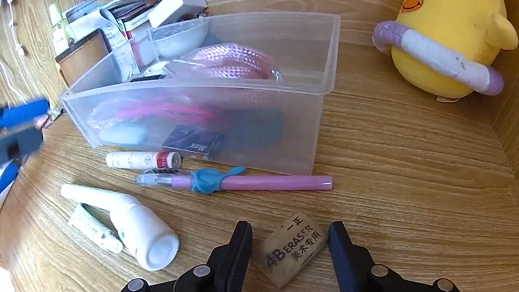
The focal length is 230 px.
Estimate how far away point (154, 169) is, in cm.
15.4
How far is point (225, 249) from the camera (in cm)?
9.5
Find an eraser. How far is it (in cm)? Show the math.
Position in the image: (294, 248)
Edge pixels: (274, 230), (306, 264)
Apparent span = sqrt((306 - 274)^2 + (264 - 230)^2) = 47 px
Real span ≈ 2.6 cm
Distance = focal length * real span / apparent span = 230 * 2.6 / 47 = 12.7 cm
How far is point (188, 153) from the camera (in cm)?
16.5
